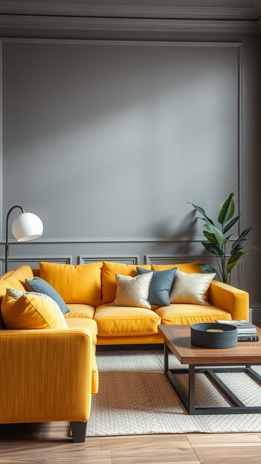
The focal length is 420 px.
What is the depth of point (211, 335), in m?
2.54
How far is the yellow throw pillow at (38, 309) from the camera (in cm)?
219.5
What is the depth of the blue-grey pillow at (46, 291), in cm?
327.9
